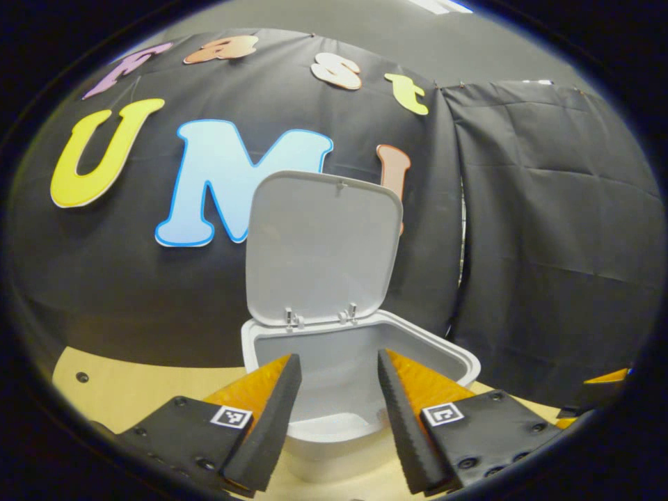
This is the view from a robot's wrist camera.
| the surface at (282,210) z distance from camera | 10.1 inches |
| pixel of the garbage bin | (448,355) |
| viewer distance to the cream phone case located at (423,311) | No cream phone case visible |
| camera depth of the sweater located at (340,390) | No sweater in this image |
